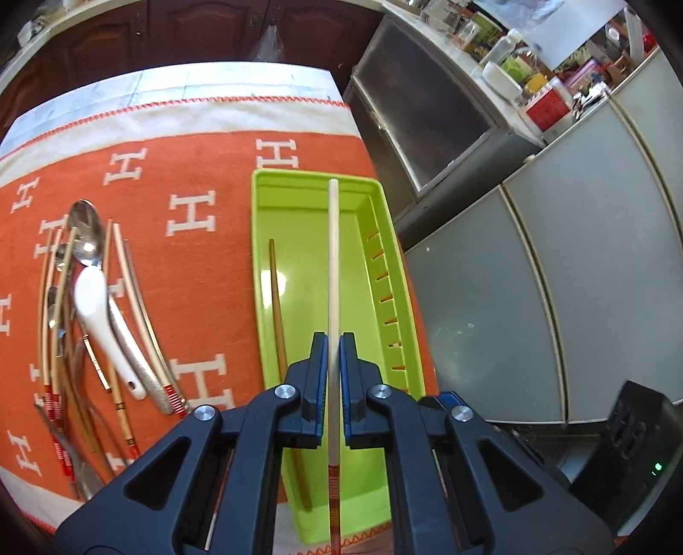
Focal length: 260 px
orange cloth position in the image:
x=201, y=273
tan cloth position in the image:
not in frame
